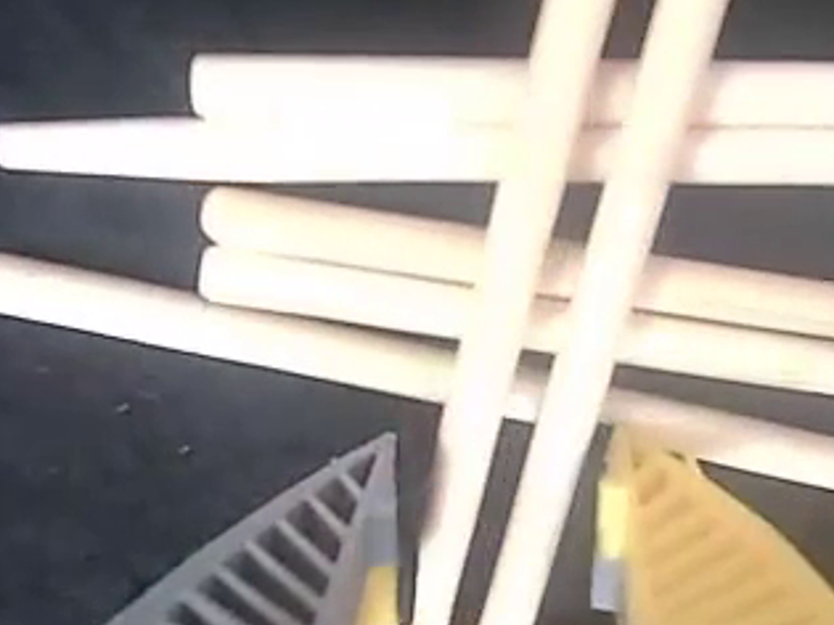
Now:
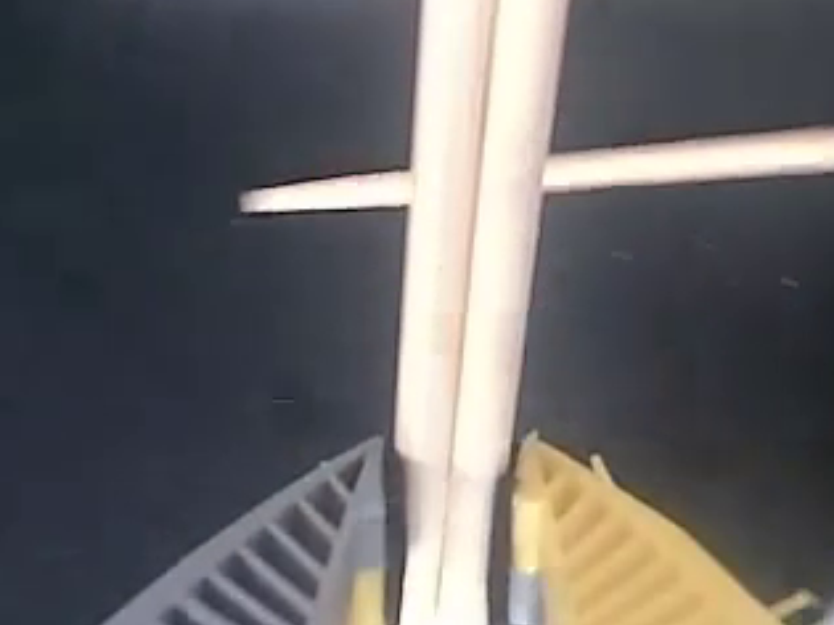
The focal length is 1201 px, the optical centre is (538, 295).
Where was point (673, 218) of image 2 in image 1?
out of view
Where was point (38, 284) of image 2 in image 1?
out of view
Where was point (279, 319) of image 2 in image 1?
out of view
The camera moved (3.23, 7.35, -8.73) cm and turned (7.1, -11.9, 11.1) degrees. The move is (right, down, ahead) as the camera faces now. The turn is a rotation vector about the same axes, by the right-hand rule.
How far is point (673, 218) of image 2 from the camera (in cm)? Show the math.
Match in image 1: out of view, so can't triangulate
Depth by eye ≈ 21.4 cm
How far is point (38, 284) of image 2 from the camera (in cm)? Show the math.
Match in image 1: out of view, so can't triangulate
Depth by eye ≈ 23.2 cm
